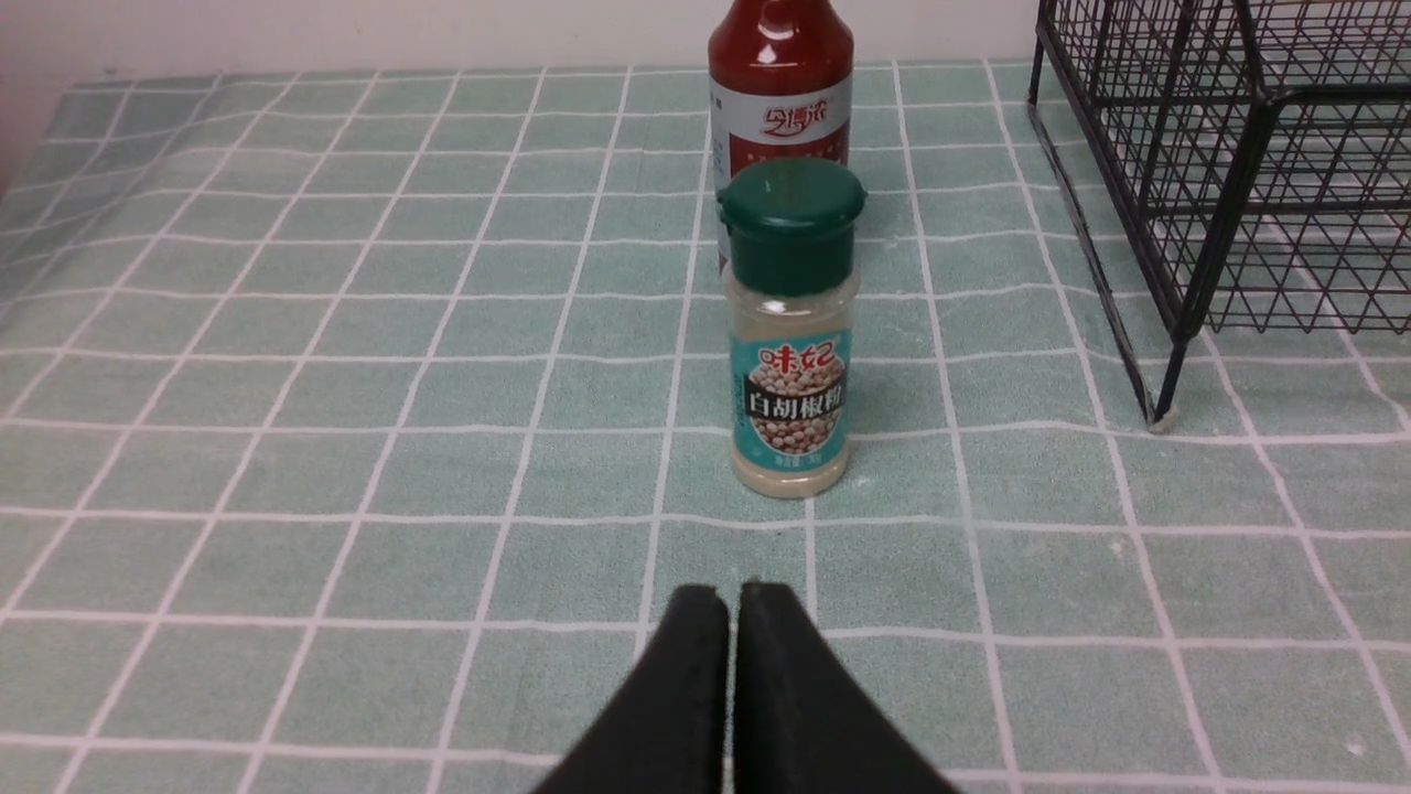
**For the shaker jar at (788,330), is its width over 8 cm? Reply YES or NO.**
NO

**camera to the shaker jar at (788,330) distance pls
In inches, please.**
About 10.6 in.

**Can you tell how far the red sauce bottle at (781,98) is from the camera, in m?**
0.333 m.

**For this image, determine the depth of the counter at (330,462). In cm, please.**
Looks like 33.9 cm.

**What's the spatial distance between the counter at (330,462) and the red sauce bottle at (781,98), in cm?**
About 19.5 cm, straight-line.

